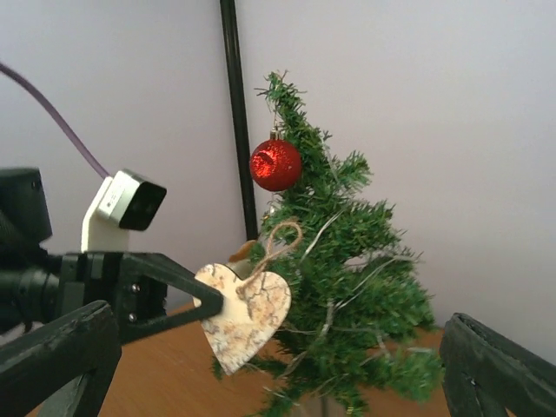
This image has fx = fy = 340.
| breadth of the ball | 1.9 in |
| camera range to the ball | 11.8 in |
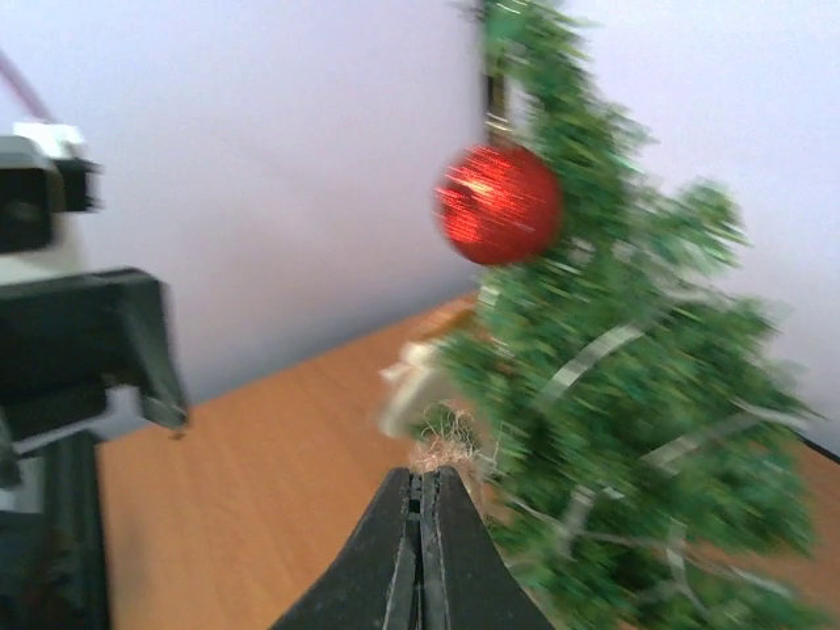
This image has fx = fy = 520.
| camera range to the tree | 8.8 in |
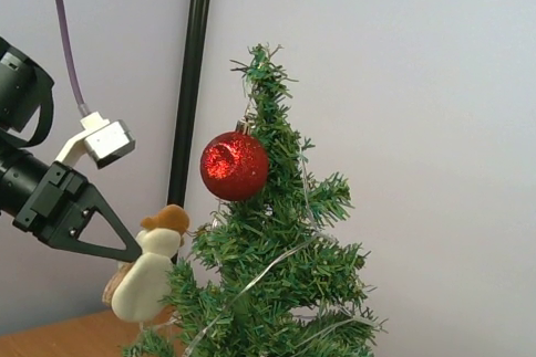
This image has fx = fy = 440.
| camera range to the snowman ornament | 16.2 in |
